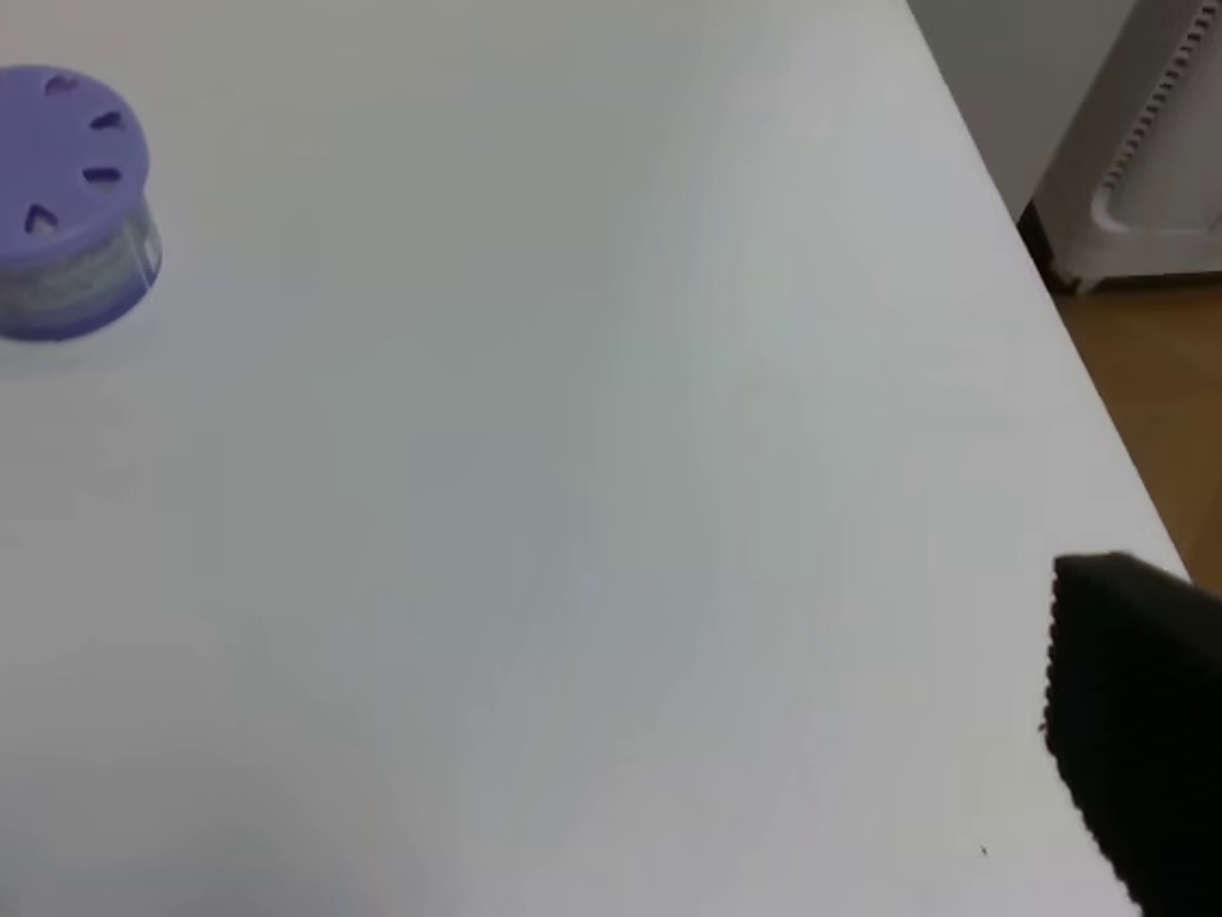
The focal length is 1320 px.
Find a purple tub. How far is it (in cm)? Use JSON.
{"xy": [29, 198], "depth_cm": 36.6}
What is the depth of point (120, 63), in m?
0.475
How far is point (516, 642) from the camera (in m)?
0.358
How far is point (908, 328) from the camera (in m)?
0.437
